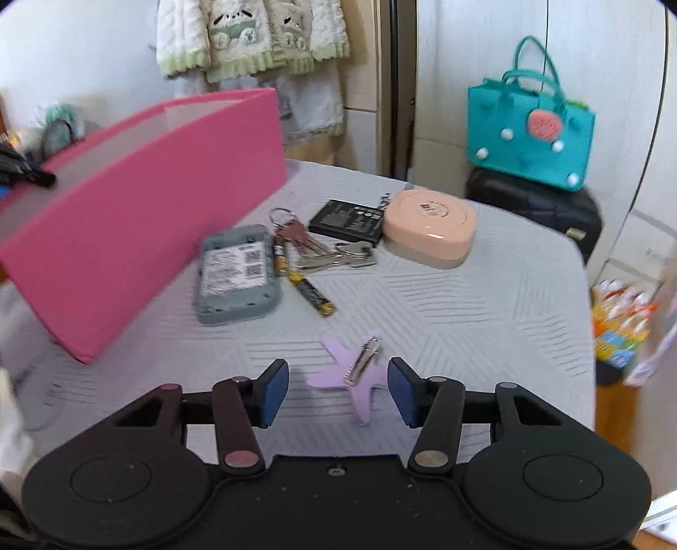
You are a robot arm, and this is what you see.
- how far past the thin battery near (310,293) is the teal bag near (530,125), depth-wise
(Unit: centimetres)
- 33cm.
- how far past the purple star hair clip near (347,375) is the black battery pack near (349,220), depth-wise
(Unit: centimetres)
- 11cm.
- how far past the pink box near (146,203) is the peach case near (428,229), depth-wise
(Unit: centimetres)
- 4cm.
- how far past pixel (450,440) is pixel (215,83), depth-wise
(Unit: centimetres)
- 69cm.
